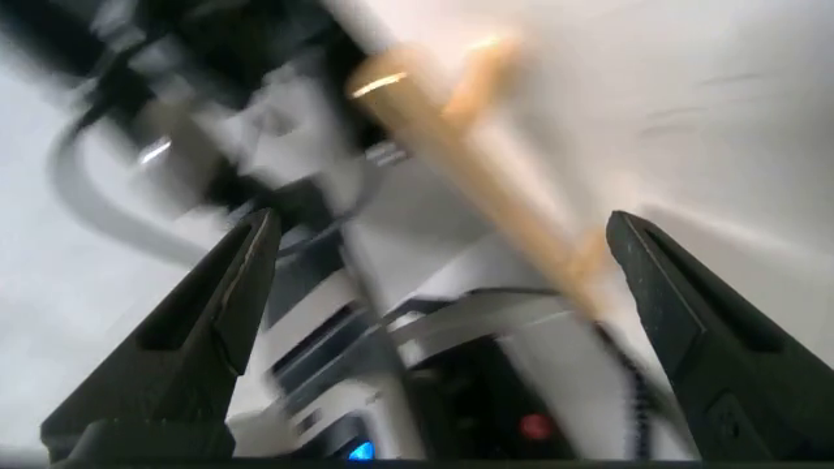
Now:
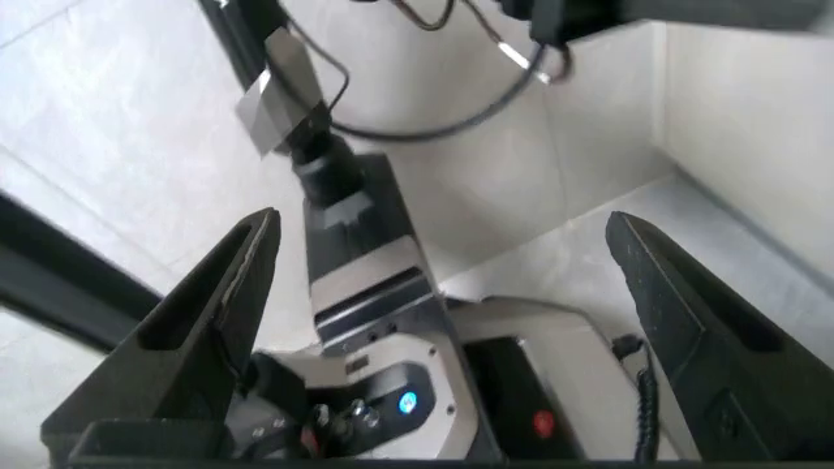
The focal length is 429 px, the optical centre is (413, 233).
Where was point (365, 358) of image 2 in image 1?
[315, 414]
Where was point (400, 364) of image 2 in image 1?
[346, 416]
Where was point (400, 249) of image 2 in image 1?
[336, 283]
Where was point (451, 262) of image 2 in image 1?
[446, 249]
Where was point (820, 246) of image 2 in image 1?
out of view
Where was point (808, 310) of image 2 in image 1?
out of view
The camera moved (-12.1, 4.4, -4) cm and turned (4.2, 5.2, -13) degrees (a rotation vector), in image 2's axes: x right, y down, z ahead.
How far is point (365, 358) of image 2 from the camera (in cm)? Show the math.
Match in image 1: (315, 414)
Lens distortion: small
Without the rotation = (315, 414) rotated by (-4.2, -5.2, 13) degrees = (224, 425)
Shift in x = 224 − 365 = -141 px
Pixels from centre = 224 − 413 = -189 px
Depth = (focal length × move right − pixels from centre × move ahead) ÷ shift = (429 × (-12.1) − (-189) × (-4)) ÷ (-141) = (-5190.9 − 756) ÷ (-141) = -5946.9 ÷ (-141) = 42.2 cm
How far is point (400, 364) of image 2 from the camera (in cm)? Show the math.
Match in image 1: (346, 416)
Lens distortion: small
Without the rotation = (346, 416) rotated by (-4.2, -5.2, 13) degrees = (257, 433)
Shift in x = 257 − 400 = -143 px
Pixels from centre = 257 − 413 = -156 px
Depth = (focal length × move right − pixels from centre × move ahead) ÷ shift = (429 × (-12.1) − (-156) × (-4)) ÷ (-143) = (-5190.9 − 624) ÷ (-143) = -5814.9 ÷ (-143) = 40.7 cm
